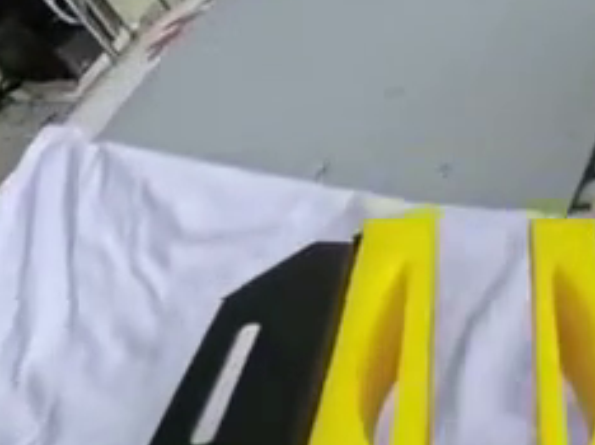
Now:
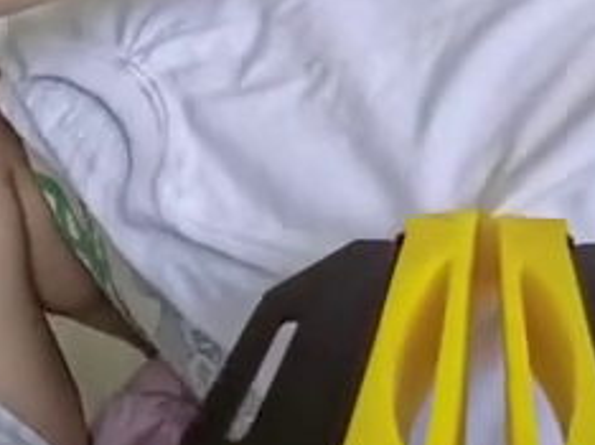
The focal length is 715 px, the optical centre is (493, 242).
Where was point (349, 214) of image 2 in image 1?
out of view
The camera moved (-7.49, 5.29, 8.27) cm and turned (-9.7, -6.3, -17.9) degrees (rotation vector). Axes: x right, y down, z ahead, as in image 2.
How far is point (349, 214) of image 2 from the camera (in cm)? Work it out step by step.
Match in image 1: out of view, so can't triangulate
Depth by eye: about 22.4 cm
